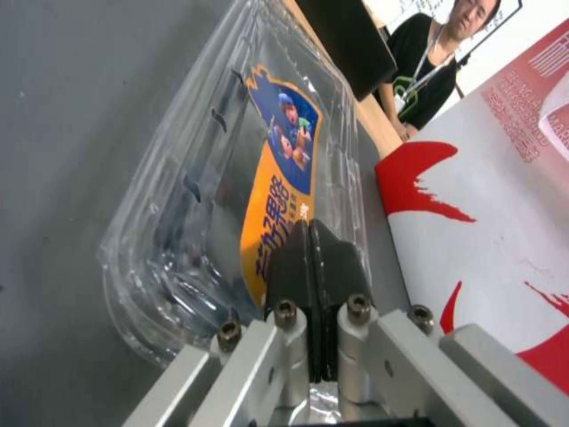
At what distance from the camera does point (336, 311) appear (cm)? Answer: Roughly 10.1 cm.
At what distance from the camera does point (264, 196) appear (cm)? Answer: Roughly 14.6 cm.
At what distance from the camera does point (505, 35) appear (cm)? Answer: Roughly 232.1 cm.
